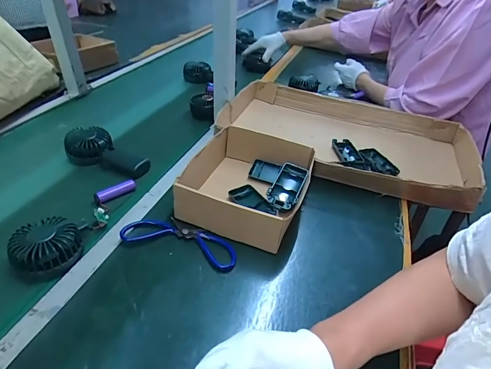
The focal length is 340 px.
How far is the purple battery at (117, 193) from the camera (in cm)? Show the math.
Edges: (94, 200), (135, 184)
True span parallel to the image plane ≈ 7.7 cm
Span in pixels = √((135 - 94)² + (200 - 184)²) = 44 px
Distance from the camera = focal length · true span / span in pixels = 340 · 7.7 / 44 = 59.5 cm
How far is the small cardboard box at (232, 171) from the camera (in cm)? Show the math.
Edges: (184, 169), (300, 207)
True span parallel to the image plane ≈ 20.6 cm
Span in pixels = √((300 - 184)² + (207 - 169)²) = 122 px
Distance from the camera = focal length · true span / span in pixels = 340 · 20.6 / 122 = 57.4 cm
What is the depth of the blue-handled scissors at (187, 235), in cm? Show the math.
Edges: (124, 226), (236, 261)
True span parallel to the image plane ≈ 17.3 cm
Span in pixels = √((236 - 124)² + (261 - 226)²) = 117 px
Distance from the camera = focal length · true span / span in pixels = 340 · 17.3 / 117 = 50.3 cm
